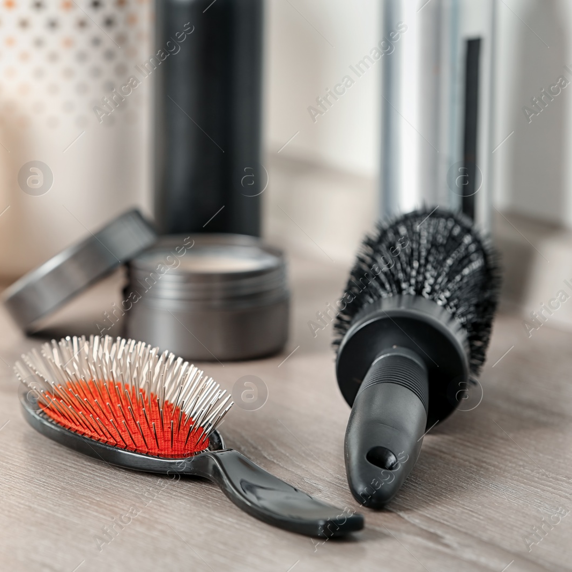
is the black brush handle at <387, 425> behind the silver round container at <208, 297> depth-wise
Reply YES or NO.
NO
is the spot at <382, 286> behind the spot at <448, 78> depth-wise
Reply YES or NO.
NO
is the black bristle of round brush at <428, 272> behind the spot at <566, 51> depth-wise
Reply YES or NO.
NO
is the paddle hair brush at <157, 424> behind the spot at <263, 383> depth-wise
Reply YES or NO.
NO
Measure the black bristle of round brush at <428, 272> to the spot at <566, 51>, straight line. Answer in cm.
roughly 16.8 centimeters
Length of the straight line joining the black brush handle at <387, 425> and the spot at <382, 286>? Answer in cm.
roughly 9.2 centimeters
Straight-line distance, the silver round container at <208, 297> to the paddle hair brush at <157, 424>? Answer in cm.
roughly 10.6 centimeters
